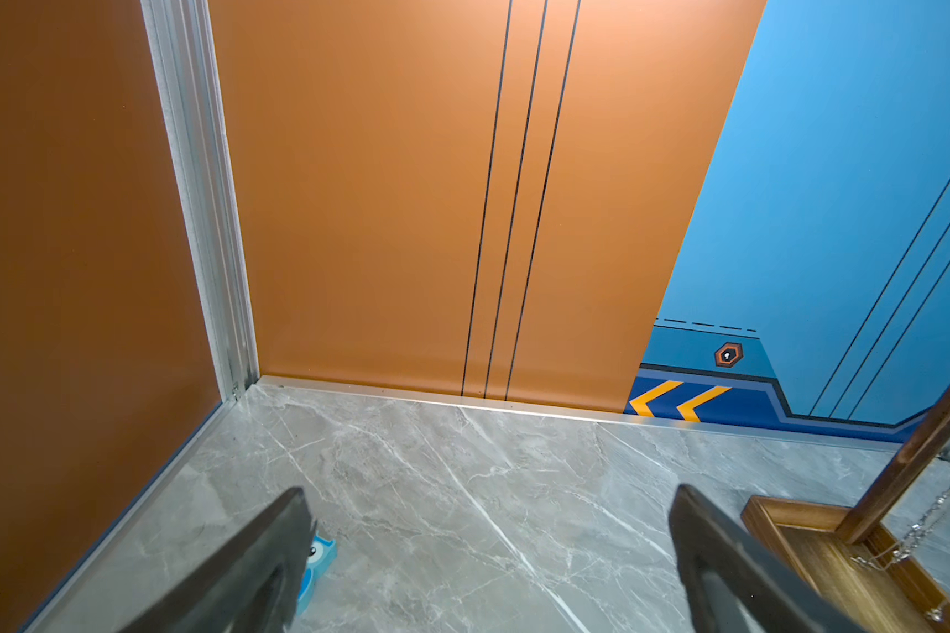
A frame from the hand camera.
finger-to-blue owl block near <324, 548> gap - 33.6 cm
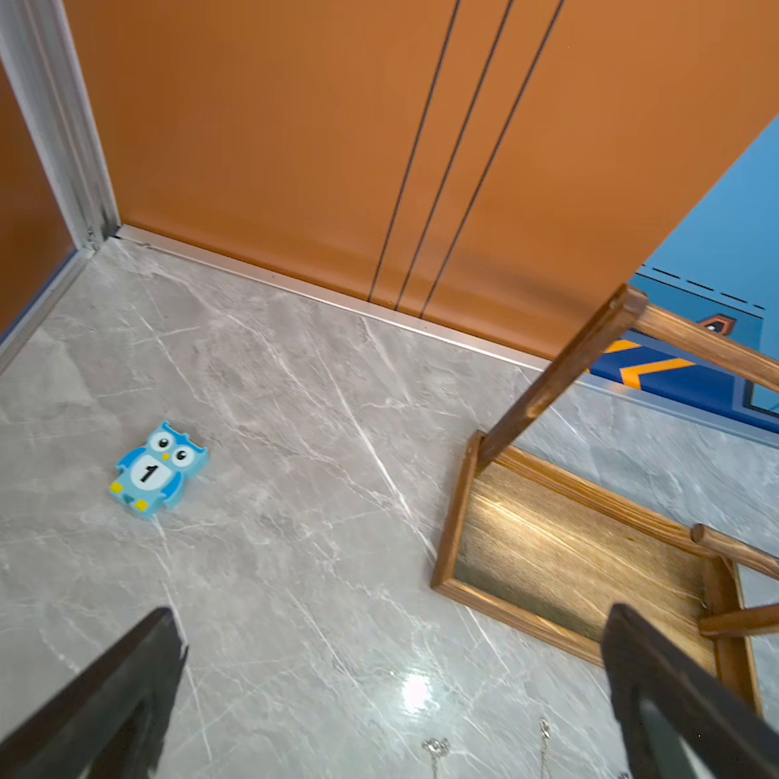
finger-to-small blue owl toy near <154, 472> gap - 33.5 cm
